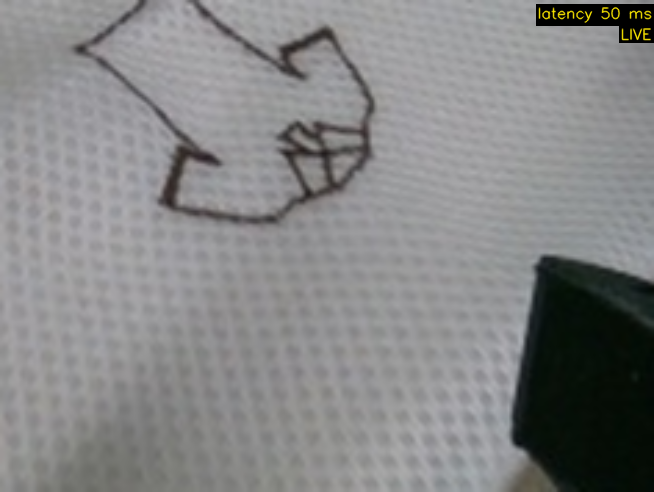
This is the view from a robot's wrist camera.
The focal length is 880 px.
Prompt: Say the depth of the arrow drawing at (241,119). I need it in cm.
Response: 19.7

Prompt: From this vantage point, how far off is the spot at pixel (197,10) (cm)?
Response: 20.3

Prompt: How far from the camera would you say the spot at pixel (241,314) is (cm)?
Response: 17.7

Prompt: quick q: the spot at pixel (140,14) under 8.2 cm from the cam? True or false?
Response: false

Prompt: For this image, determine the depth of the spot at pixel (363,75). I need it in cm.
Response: 21.5

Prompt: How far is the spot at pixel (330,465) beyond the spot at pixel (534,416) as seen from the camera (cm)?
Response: 6.6

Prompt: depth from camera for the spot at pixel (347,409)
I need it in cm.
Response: 17.6

